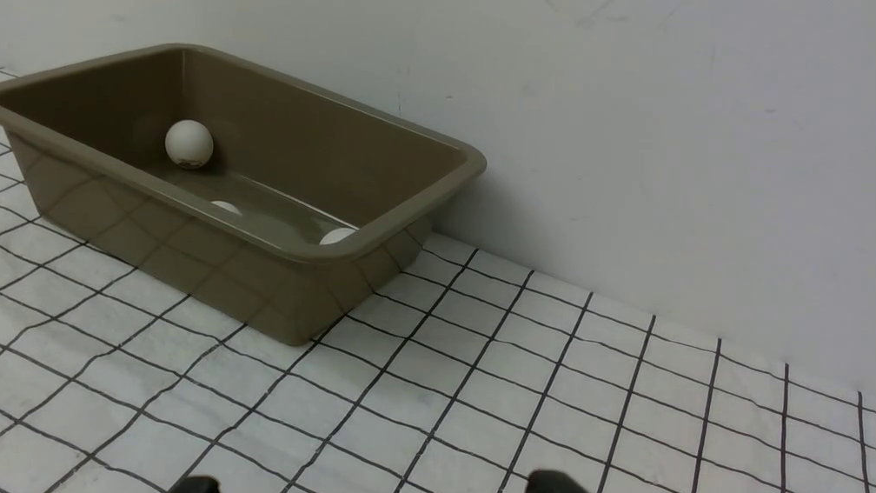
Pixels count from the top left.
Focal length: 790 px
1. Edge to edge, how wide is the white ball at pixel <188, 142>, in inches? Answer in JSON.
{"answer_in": 1.6}
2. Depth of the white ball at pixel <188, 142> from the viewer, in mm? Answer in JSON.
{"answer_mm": 659}
